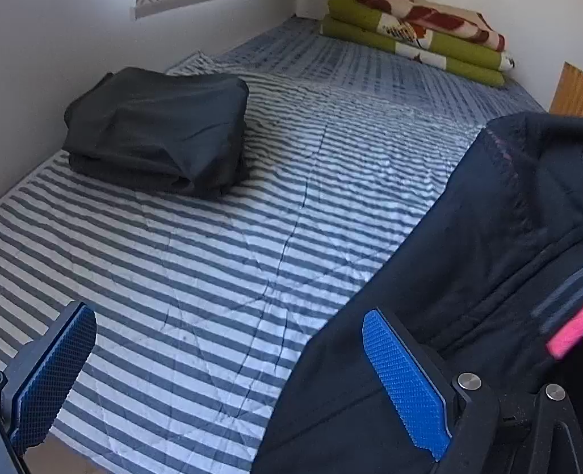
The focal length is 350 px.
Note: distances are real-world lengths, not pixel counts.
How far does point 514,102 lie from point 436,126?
784mm

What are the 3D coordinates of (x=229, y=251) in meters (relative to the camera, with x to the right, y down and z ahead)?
(-0.078, 0.019, 0.438)

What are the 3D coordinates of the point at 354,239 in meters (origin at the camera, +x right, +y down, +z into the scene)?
(0.089, 0.004, 0.486)

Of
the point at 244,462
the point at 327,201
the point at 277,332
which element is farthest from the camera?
the point at 327,201

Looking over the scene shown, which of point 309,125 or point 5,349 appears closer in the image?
point 5,349

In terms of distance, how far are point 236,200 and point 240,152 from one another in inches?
2.76

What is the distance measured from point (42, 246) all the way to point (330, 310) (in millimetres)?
384

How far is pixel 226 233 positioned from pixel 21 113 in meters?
0.392

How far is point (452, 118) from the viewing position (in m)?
0.905

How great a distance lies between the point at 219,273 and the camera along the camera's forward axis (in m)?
0.411

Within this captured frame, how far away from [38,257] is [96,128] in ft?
0.709

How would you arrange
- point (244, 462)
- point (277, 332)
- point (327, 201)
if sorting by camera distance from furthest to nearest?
1. point (327, 201)
2. point (277, 332)
3. point (244, 462)

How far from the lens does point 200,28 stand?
0.838 m

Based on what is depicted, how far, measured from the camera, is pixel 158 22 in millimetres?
654

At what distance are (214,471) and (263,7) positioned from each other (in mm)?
1526

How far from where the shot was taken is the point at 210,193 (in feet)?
1.681

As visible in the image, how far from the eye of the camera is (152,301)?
367 mm

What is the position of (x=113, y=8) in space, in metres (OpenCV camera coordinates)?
(-0.324, -0.437, 0.498)

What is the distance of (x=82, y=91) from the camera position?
52.3cm

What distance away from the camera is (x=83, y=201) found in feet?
1.521

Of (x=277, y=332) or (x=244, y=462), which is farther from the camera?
(x=277, y=332)

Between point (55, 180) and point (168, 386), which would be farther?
point (55, 180)

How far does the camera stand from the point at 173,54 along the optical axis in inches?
30.23
